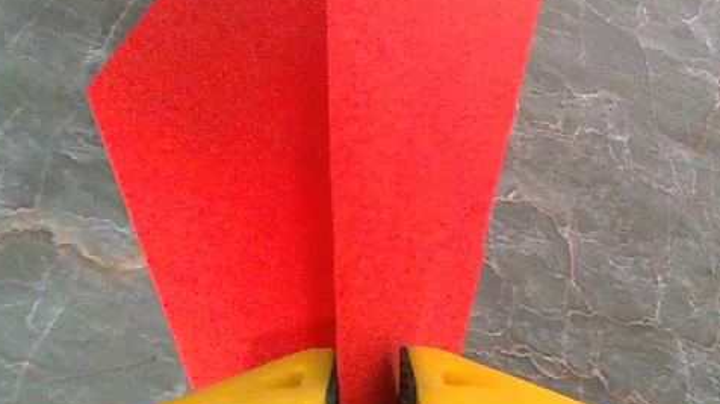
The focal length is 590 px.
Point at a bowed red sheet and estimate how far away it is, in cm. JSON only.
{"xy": [282, 250], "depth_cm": 12.2}
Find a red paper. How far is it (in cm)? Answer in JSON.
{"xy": [211, 99], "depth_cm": 13.4}
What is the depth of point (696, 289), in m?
0.15
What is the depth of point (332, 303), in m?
0.12
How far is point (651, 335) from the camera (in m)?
0.14
